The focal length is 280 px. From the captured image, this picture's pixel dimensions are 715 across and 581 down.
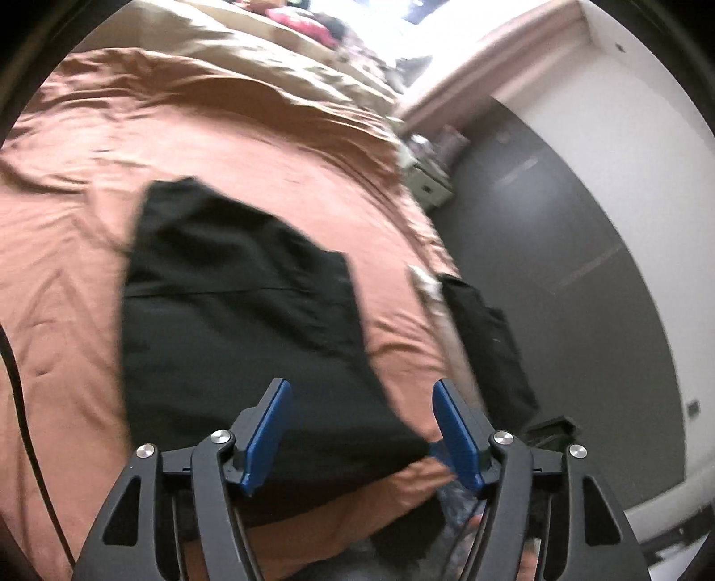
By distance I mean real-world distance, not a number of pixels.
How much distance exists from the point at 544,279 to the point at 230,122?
59.73 inches

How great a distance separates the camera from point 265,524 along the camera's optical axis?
0.617 feet

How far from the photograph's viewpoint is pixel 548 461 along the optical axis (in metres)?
0.064

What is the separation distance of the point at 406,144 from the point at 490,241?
75.2 cm

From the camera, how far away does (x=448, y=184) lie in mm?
1543

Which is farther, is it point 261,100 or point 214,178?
point 261,100

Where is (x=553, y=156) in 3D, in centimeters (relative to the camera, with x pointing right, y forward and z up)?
(112.2, 111.0, 88.0)

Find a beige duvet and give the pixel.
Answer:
[250,49]

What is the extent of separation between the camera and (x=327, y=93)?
27.55 inches

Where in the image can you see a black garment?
[233,304]

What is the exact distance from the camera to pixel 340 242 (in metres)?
0.495

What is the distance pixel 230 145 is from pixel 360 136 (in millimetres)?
402

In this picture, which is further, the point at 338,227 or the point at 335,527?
the point at 338,227

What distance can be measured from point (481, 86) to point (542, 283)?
4.154ft

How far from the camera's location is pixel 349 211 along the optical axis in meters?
0.572

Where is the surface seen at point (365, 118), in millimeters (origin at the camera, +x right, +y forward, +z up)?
(20, 754, 632)

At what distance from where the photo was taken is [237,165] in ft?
1.370

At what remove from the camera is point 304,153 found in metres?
0.581

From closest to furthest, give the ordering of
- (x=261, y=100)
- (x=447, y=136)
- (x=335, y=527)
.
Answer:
(x=335, y=527) < (x=261, y=100) < (x=447, y=136)

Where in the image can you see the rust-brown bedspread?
(81, 215)
